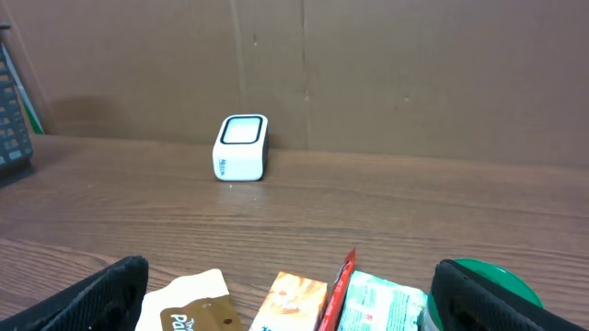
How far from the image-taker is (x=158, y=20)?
24.63 inches

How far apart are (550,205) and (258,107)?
524mm

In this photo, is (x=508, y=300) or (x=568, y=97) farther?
(x=568, y=97)

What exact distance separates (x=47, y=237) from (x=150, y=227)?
5.62 inches

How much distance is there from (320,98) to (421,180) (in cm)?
24.4

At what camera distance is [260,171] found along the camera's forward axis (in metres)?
0.522

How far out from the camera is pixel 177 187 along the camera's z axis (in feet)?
1.729

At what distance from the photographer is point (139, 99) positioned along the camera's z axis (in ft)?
2.391

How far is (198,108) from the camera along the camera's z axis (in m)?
0.687

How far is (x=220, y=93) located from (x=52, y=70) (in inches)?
19.47

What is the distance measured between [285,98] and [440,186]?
333 mm

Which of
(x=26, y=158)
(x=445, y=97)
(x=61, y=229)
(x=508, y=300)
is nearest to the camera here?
(x=508, y=300)

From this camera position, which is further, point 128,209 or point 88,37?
point 88,37

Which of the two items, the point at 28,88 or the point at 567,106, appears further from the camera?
the point at 28,88

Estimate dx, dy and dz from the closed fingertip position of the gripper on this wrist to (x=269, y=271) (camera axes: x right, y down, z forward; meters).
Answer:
(-0.025, 0.087, 0.243)

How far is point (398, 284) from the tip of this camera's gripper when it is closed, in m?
0.227

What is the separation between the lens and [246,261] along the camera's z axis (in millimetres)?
353

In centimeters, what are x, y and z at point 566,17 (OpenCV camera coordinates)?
(40.3, -21.6, 43.6)

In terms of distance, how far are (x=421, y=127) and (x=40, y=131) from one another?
1.054m

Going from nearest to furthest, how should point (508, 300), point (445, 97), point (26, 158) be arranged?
point (508, 300), point (445, 97), point (26, 158)

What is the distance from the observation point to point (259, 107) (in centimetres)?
64.1

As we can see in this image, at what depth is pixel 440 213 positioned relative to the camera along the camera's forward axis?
41.6cm

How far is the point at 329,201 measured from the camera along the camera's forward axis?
0.458 meters

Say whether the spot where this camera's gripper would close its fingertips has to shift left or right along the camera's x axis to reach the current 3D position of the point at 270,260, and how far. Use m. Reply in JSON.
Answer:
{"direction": "left", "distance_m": 0.025}

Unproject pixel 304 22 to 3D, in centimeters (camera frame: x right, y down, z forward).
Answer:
(2.3, -25.9, 54.3)

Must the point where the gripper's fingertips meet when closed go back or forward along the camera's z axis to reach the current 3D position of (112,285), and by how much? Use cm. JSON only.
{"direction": "back", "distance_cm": 1.7}

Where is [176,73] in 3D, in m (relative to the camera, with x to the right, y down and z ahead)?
(-0.259, -0.204, 0.666)
